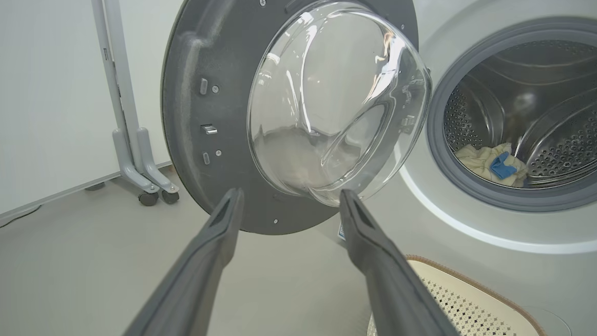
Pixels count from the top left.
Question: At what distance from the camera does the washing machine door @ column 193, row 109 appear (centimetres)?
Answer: The washing machine door @ column 193, row 109 has a depth from the camera of 26.4 centimetres.

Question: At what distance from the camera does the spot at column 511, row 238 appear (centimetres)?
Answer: The spot at column 511, row 238 has a depth from the camera of 51.1 centimetres.

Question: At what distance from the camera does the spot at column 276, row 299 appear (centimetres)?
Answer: The spot at column 276, row 299 has a depth from the camera of 63.2 centimetres.

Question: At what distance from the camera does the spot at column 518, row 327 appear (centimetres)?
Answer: The spot at column 518, row 327 has a depth from the camera of 48.7 centimetres.

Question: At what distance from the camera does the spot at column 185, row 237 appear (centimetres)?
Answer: The spot at column 185, row 237 has a depth from the camera of 78.9 centimetres.

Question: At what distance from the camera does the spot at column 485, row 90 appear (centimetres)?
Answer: The spot at column 485, row 90 has a depth from the camera of 71.0 centimetres.

